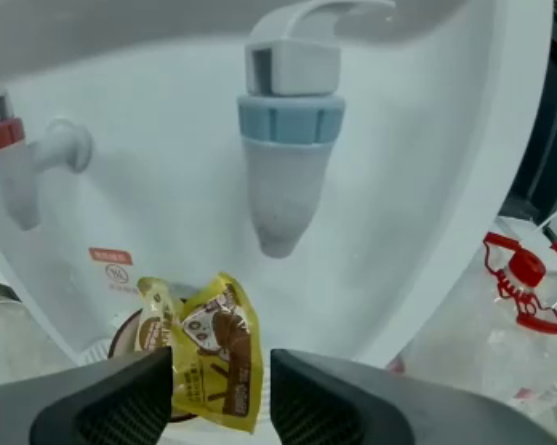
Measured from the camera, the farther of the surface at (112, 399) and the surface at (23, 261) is the surface at (23, 261).
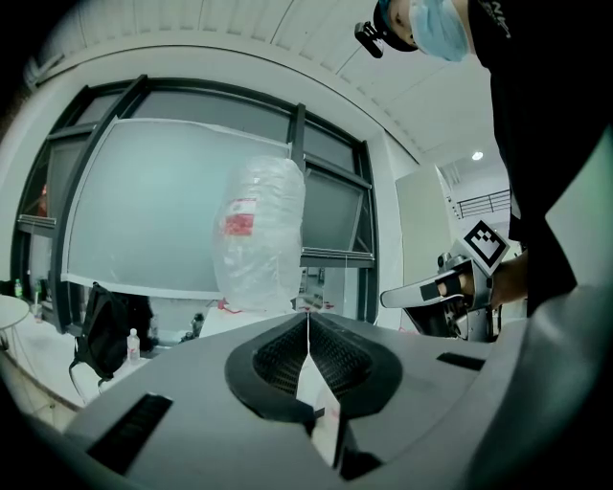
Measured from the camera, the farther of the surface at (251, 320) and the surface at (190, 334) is the surface at (190, 334).
